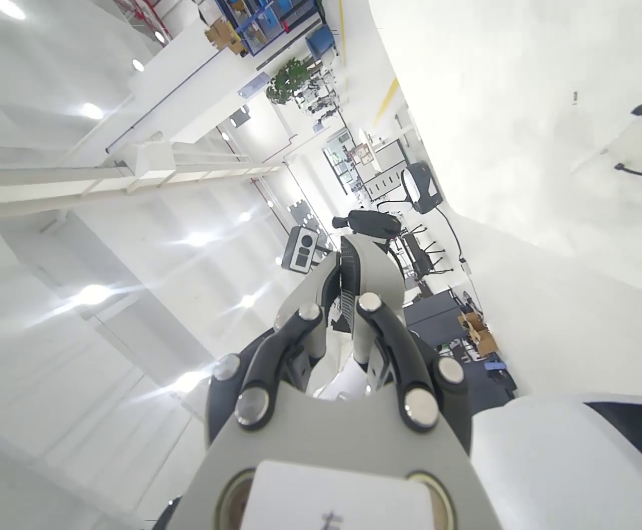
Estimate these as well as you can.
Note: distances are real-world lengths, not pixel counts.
<question>Now find how far the spot at pixel x=498, y=293 is from the spot at pixel x=83, y=410.</question>
<answer>About 5.92 m apart.</answer>
<question>distance between the spot at pixel x=544, y=343 and the spot at pixel x=544, y=311?</question>
<answer>I get 0.57 m.</answer>
<question>Which is closer: the spot at pixel x=498, y=293, the spot at pixel x=544, y=311?</question>
<answer>That would be the spot at pixel x=544, y=311.</answer>
<question>Let me know the depth of the spot at pixel x=83, y=410.</question>
<answer>Somewhere near 3.16 m.</answer>
<question>For this image, is the camera closer to the spot at pixel x=570, y=210 or not, when compared with the spot at pixel x=469, y=297? Write 1 for yes and 0 for no.</question>
<answer>1</answer>
<question>If you measured straight from the spot at pixel x=570, y=210 to the spot at pixel x=574, y=192 with a ruler, what would you get?</question>
<answer>Roughly 0.03 m.</answer>
